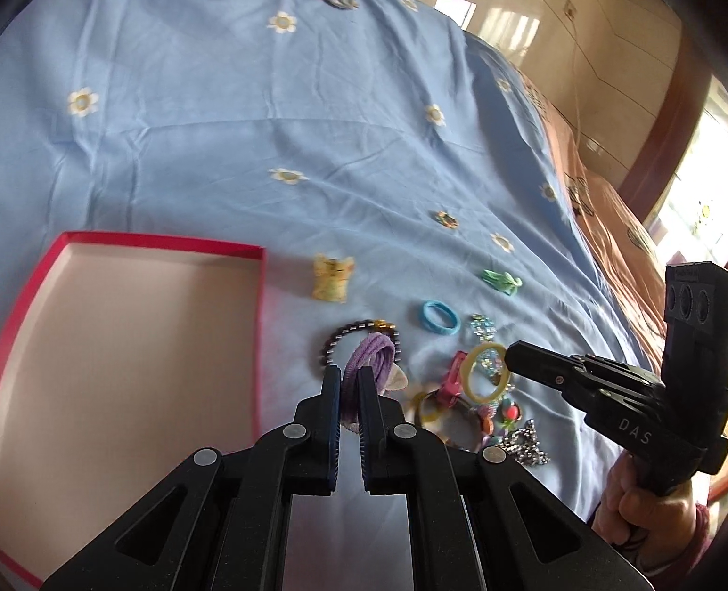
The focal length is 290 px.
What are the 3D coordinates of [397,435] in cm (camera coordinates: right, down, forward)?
(1.0, 4.0, 7.7)

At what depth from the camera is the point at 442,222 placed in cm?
39.0

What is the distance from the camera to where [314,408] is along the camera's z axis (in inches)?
3.58

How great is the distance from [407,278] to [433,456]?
0.735 ft

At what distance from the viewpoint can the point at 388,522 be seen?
5.35 inches

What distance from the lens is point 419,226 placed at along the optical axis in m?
0.34

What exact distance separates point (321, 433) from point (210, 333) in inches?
5.80

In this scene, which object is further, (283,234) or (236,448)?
(283,234)

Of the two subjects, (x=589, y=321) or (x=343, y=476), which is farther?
(x=589, y=321)

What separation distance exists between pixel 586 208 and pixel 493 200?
0.62 metres

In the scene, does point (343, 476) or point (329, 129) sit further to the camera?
point (329, 129)

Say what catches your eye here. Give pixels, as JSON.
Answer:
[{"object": "purple hair tie", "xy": [370, 360]}, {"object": "red box", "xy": [262, 321]}]

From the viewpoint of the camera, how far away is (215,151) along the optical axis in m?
0.32

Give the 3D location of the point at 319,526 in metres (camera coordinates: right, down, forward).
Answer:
(-0.023, 0.132, 0.126)

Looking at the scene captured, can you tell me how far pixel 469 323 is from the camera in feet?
0.91

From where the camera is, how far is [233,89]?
12.20 inches

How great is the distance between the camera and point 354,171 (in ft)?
1.27

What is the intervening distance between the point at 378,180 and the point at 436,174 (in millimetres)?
137
